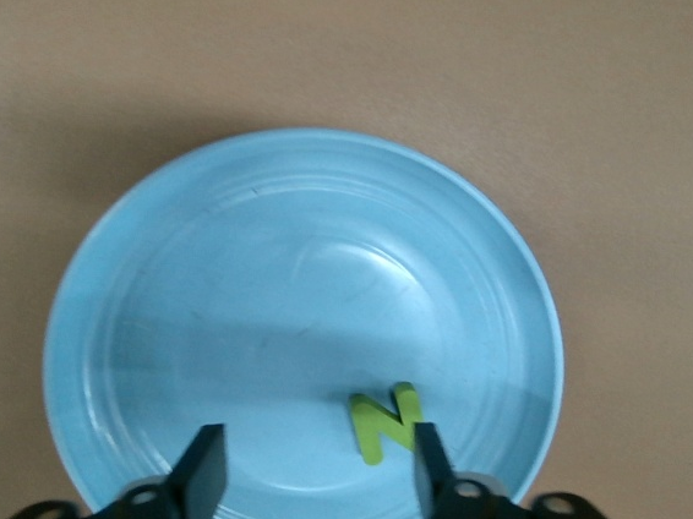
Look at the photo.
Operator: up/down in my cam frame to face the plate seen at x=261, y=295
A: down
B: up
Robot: B
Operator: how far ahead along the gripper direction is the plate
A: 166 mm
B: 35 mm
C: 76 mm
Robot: B
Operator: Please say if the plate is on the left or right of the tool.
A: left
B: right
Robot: A
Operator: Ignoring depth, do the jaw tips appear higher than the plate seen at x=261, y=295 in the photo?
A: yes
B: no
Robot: B
